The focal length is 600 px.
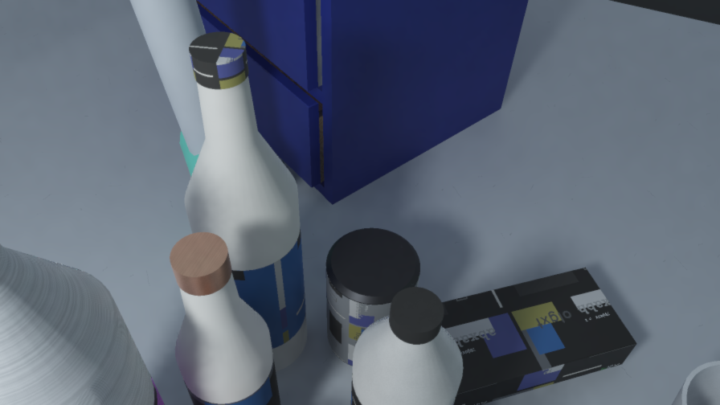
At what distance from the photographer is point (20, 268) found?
248 mm

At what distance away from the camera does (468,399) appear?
491 mm

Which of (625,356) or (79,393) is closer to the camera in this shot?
(79,393)

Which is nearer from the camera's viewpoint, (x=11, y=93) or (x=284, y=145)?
(x=284, y=145)

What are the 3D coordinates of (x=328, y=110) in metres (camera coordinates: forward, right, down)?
(0.567, -0.030, -0.086)

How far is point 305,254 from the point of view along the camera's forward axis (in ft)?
2.00

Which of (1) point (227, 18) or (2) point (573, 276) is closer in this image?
(2) point (573, 276)

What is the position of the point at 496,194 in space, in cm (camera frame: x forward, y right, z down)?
(67.6, 15.2, -0.9)

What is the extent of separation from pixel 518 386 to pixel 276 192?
27.0 cm

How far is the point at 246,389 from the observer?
38.0 cm

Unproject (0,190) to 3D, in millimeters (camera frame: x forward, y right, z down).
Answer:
(657, -391, -13)

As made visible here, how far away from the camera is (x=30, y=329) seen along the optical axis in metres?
0.25

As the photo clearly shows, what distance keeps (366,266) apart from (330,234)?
168mm

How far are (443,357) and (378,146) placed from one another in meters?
0.33

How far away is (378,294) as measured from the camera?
449 mm

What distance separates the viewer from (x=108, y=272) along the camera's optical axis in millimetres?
589

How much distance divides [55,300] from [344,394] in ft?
1.00

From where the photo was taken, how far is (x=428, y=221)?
25.41 inches

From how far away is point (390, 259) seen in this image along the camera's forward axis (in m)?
0.47

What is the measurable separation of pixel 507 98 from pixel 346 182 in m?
0.28

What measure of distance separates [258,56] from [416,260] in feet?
0.95

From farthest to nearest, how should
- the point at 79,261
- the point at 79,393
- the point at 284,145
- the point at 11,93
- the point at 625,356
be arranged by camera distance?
the point at 11,93 → the point at 284,145 → the point at 79,261 → the point at 625,356 → the point at 79,393

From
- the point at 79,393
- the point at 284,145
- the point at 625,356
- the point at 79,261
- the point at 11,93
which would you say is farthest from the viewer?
the point at 11,93
